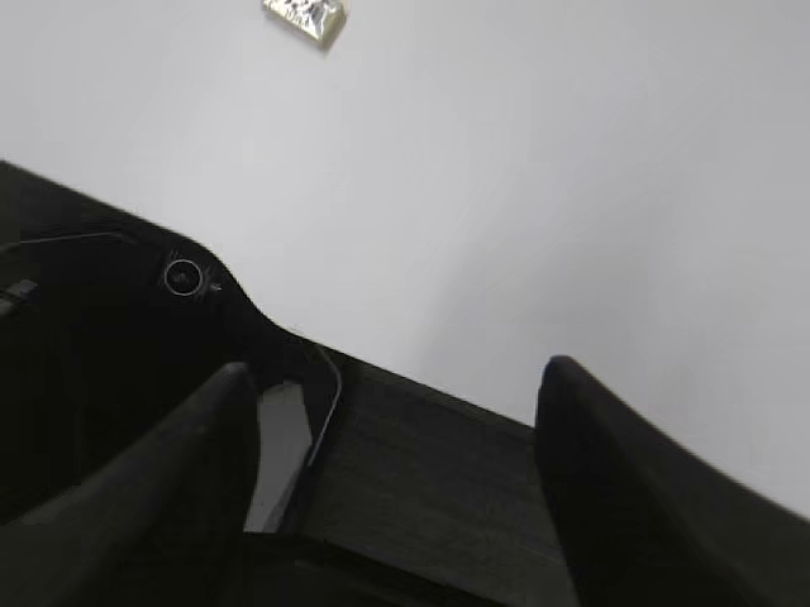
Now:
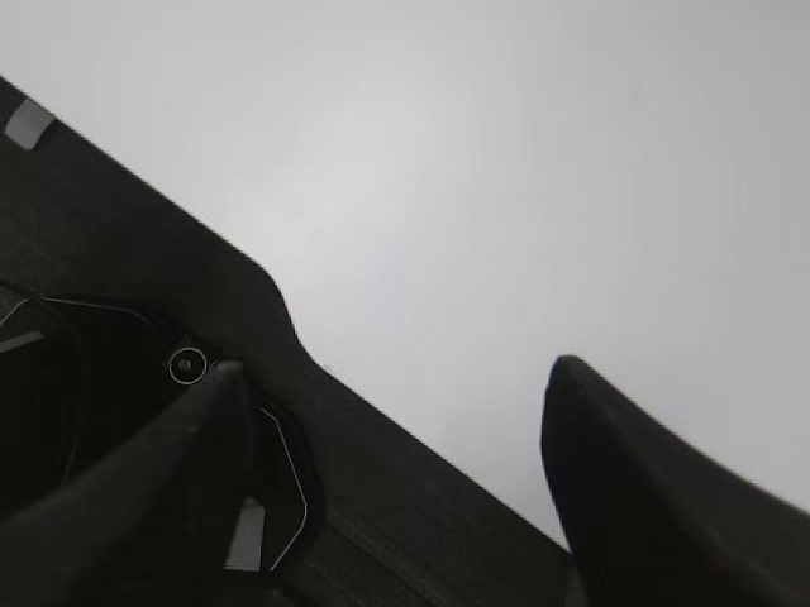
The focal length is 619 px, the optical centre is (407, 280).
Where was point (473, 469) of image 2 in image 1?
[468, 392]
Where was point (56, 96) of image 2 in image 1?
out of view
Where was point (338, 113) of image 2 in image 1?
[219, 32]
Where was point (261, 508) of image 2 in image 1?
[297, 383]
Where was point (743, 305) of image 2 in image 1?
[732, 149]
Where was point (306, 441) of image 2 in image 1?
hidden
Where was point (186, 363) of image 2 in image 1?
[181, 275]
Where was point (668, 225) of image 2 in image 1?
[637, 75]
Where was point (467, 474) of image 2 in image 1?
[463, 398]
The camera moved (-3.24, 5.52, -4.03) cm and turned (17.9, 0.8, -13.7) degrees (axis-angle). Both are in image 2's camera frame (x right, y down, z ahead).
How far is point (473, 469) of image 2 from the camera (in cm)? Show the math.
Match in image 1: (468, 392)
Lens distortion: small
Corrected for the turn = (468, 392) rotated by (-17.9, -0.8, 13.7) degrees = (409, 621)
Shift in y = 621 - 469 = 152 px
Pixels from centre = 621 - 280 = 341 px
Depth = (focal length × move down - pixels from centre × move ahead) / shift = (619 × 5.52 - 341 × (-4.03)) / 152 = (3416.88 - (-1374.23)) / 152 = 4791.11 / 152 = 31.5 cm
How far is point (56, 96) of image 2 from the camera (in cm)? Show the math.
Match in image 1: out of view, so can't triangulate
Depth by eye ≈ 34.1 cm
